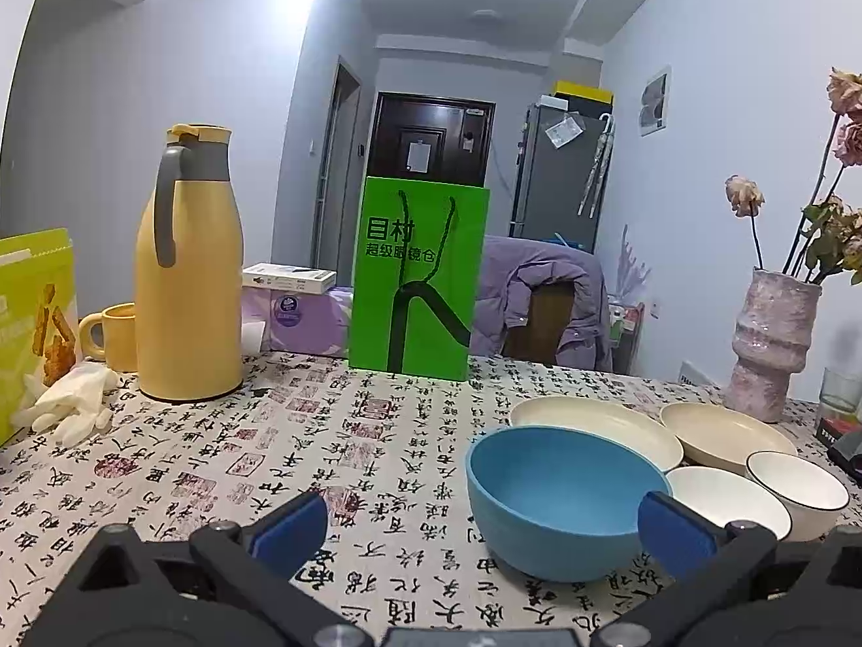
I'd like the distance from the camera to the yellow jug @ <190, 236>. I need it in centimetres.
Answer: 44.2
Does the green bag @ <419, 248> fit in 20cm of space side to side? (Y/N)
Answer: Y.
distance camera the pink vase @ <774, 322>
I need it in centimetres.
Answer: 66.8
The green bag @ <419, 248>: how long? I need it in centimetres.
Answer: 27.1
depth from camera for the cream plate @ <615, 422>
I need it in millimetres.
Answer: 604
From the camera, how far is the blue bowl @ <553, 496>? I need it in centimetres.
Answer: 39.6
